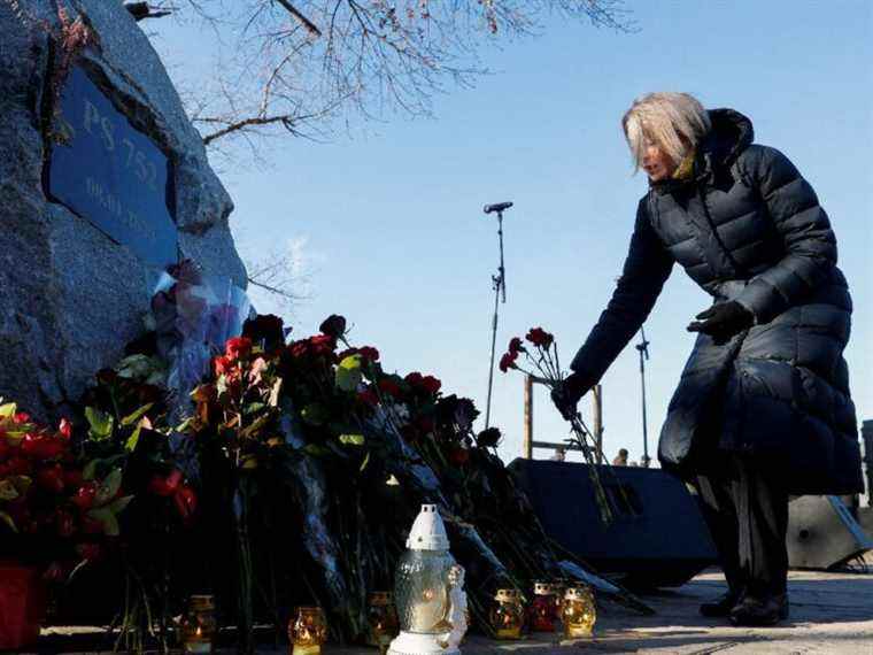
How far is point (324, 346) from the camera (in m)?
2.889
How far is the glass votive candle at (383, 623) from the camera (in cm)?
227.9
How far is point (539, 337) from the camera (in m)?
3.430
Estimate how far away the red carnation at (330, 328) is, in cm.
312.5
